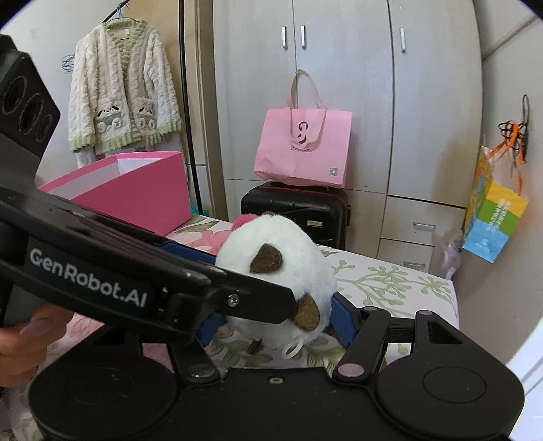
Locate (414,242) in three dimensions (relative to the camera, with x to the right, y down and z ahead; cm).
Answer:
(57.0, 0.6, 93.2)

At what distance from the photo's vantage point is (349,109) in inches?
30.73

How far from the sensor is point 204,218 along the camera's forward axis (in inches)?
15.35

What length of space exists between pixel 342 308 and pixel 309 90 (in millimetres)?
893

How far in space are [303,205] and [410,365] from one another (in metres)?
0.753

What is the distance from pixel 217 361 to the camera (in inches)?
6.89

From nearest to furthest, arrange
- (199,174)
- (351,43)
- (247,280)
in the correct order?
(247,280) < (351,43) < (199,174)

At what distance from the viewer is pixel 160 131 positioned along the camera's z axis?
101.8cm

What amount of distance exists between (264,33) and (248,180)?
0.634 metres

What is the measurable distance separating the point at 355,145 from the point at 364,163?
0.073 m

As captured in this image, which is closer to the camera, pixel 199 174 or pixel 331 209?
pixel 331 209

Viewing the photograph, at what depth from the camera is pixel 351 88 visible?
73.8cm

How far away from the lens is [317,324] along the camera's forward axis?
12.1 centimetres

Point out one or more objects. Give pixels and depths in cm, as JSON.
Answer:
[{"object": "black suitcase", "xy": [299, 210], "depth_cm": 79.1}, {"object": "bed", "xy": [390, 282], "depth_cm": 25.3}, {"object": "pink bag", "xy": [302, 149], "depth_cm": 79.2}, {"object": "open pink box", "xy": [136, 193], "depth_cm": 27.6}]

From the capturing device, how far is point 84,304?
0.049 metres

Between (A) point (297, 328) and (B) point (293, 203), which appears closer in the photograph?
(A) point (297, 328)

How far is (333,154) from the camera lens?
0.753 meters

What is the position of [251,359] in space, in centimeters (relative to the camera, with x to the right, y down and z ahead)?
(-1.8, 9.0, 17.7)
